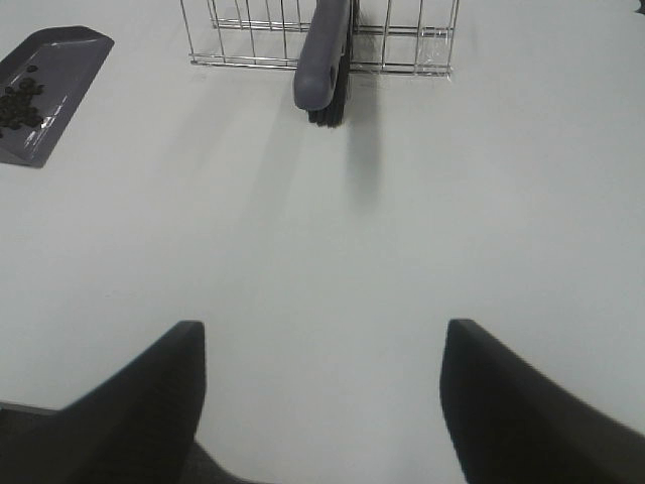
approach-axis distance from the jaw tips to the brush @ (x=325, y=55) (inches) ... 11.0
